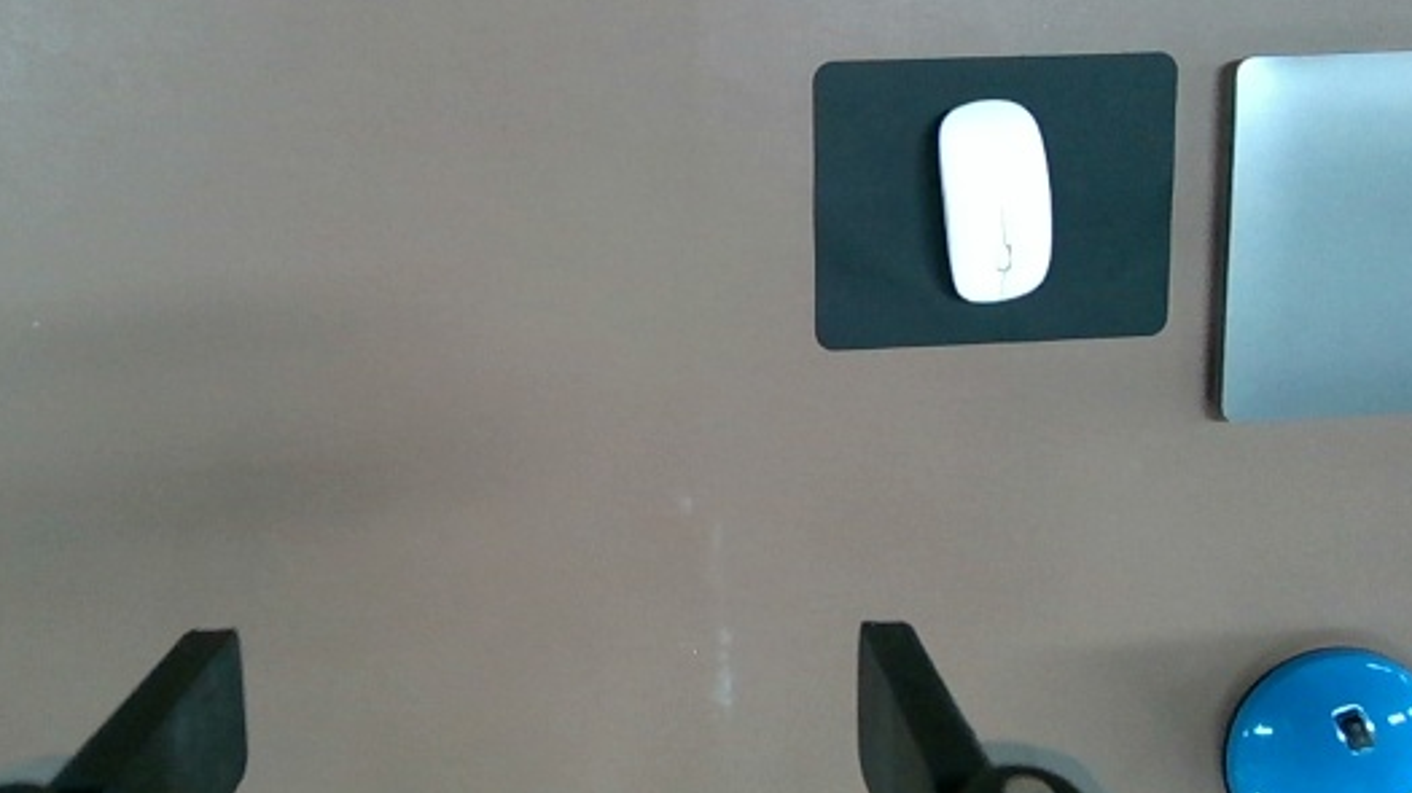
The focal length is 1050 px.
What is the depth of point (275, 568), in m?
0.60
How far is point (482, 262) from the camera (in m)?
0.58
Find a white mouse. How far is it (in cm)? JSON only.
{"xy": [993, 157], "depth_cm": 56.6}
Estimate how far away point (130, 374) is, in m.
0.58
